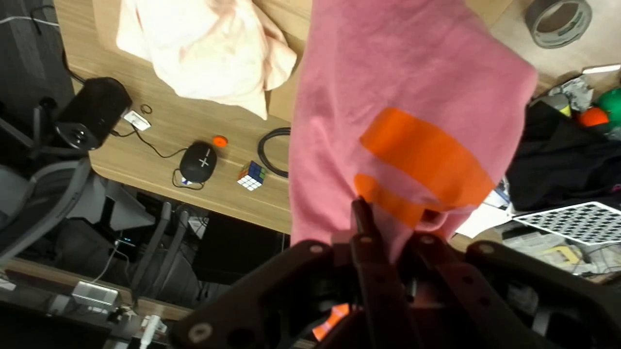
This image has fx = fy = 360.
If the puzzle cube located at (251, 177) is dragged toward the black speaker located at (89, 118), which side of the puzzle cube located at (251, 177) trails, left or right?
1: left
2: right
2
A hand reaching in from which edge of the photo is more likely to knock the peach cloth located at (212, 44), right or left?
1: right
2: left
2
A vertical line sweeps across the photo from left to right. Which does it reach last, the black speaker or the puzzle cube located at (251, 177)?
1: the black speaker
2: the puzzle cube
2
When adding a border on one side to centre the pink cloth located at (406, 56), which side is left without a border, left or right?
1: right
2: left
2
